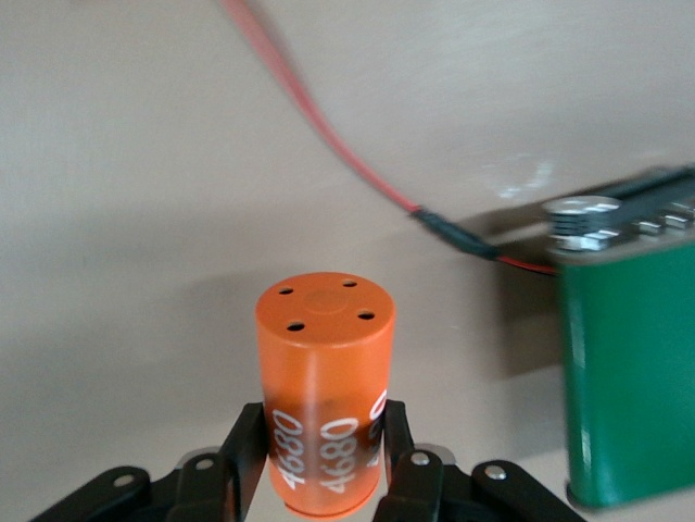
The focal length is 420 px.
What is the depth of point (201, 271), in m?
0.240
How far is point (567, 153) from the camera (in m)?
0.249
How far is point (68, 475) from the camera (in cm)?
26.4
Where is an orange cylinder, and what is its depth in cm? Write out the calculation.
Position in the image: (324, 323)
Opposite edges: (264, 396), (386, 396)
Apparent span = 386 - 264 = 122 px
Actual span ≈ 4.0 cm
Distance from the camera = focal length · actual span / apparent span = 420 · 4.0 / 122 = 13.8 cm
